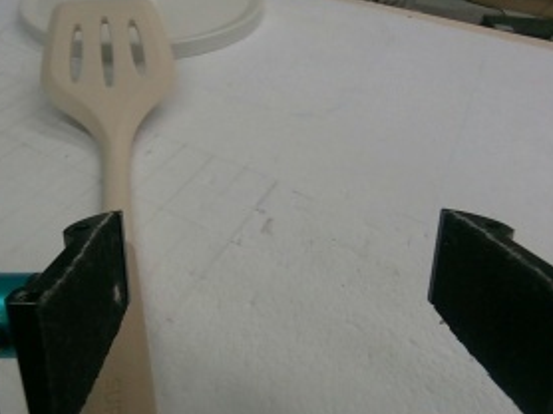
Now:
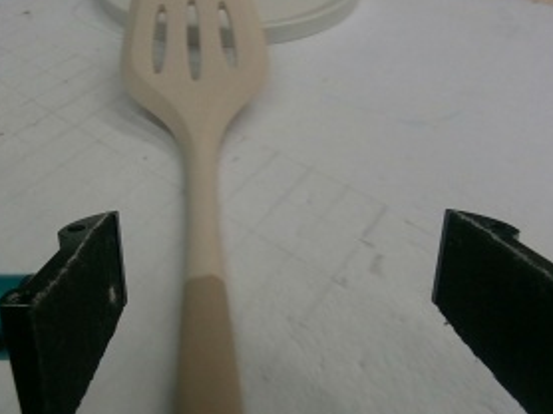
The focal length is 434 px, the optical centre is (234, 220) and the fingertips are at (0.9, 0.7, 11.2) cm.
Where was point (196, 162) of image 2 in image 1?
[112, 156]
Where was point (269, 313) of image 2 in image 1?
[175, 270]
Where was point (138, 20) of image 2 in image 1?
[56, 38]
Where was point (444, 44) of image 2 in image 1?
[333, 53]
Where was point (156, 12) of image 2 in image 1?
[72, 31]
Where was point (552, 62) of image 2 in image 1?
[422, 64]
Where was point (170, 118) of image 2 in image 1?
[87, 120]
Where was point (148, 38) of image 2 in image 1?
[65, 53]
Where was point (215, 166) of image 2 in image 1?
[130, 158]
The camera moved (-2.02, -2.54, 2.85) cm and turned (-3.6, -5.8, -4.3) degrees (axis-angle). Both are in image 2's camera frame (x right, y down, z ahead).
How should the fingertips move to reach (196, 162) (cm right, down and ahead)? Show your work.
Same point in image 1: (112, 156)
Lens distortion: small
Corrected for the turn = (112, 156) rotated by (3.6, 5.8, 4.3) degrees = (163, 122)
Shift in y = 122 - 162 = -40 px
Pixels from centre = 122 - 220 = -98 px
Depth = (focal length * move down - pixels from centre * move ahead) / shift = (434 * (-2.54) - (-98) * 2.85) / (-40) = (-1102.36 - (-279.3)) / (-40) = -823.06 / (-40) = 20.6 cm
Right of the camera = (x - centre x) * depth / focal length = (196 - 234) * 20.6 / 434 = -1.8 cm
Down from the camera = (y - centre y) * depth / focal length = (162 - 220) * 20.6 / 434 = -2.8 cm
From the fingertips = (right, down, depth) - fingertips = (-1.8, -2.8, 20.6) - (0.9, 0.7, 11.2) = (-2.7, -3.5, 9.4) cm
Between the fingers? no
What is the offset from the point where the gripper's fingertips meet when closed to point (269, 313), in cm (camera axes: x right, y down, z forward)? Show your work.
Same point in image 1: (175, 270)
Lens distortion: small
Corrected for the turn = (175, 270) rotated by (3.6, 5.8, 4.3) degrees = (217, 239)
Shift in y = 239 - 313 = -74 px
Pixels from centre = 239 - 220 = 19 px
Depth = (focal length * move down - pixels from centre * move ahead) / shift = (434 * (-2.54) - 19 * 2.85) / (-74) = (-1102.36 - 54.15) / (-74) = -1156.51 / (-74) = 15.6 cm
Right of the camera = (x - centre x) * depth / focal length = (269 - 234) * 15.6 / 434 = 1.3 cm
Down from the camera = (y - centre y) * depth / focal length = (313 - 220) * 15.6 / 434 = 3.3 cm
From the fingertips = (right, down, depth) - fingertips = (1.3, 3.3, 15.6) - (0.9, 0.7, 11.2) = (0.4, 2.6, 4.4) cm
Between the fingers? no
